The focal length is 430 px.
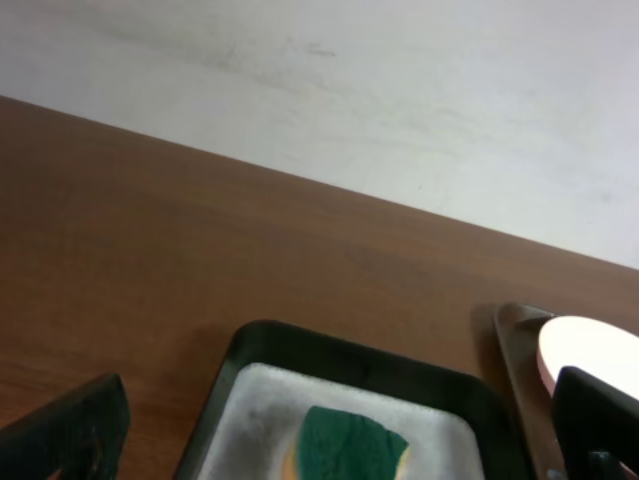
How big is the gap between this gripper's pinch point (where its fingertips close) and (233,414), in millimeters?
201

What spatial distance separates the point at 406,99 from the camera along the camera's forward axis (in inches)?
22.16

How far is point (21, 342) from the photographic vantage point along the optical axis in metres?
0.288

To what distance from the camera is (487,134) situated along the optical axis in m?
0.576

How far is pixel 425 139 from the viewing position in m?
0.586

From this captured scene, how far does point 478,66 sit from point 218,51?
1.079ft

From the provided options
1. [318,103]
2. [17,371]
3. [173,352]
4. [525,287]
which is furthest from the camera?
[318,103]

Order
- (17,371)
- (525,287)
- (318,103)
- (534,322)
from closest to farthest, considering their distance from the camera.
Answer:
1. (17,371)
2. (534,322)
3. (525,287)
4. (318,103)

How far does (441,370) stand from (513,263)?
1.031 ft

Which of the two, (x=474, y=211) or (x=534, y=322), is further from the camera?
(x=474, y=211)

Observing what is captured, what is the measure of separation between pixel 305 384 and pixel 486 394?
131 millimetres

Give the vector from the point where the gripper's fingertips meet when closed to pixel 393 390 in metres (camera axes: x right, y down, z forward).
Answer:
(0.050, 0.076, 0.219)

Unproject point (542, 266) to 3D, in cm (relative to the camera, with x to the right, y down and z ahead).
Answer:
(30.9, 3.6, 57.9)

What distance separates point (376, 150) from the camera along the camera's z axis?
1.963 ft

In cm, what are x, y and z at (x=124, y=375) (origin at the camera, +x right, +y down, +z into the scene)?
(-12.5, 8.7, 28.4)

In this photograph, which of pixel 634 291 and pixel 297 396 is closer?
pixel 297 396

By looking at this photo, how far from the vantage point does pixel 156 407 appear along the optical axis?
0.887 ft

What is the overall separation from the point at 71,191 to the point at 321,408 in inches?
13.72

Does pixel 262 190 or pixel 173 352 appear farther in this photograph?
pixel 262 190

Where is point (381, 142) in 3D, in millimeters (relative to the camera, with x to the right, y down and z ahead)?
(86, -134, 592)

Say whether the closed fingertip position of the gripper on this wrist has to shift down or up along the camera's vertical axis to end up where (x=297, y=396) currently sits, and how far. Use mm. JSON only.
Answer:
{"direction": "down", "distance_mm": 73}

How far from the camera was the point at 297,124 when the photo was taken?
0.589 metres

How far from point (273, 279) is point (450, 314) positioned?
0.592ft

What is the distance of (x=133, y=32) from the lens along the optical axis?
1.794 feet

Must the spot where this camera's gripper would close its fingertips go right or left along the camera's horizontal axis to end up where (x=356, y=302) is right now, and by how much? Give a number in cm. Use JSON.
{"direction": "right", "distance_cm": 3.1}

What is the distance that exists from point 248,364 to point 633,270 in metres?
0.651

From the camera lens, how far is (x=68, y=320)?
0.312 metres
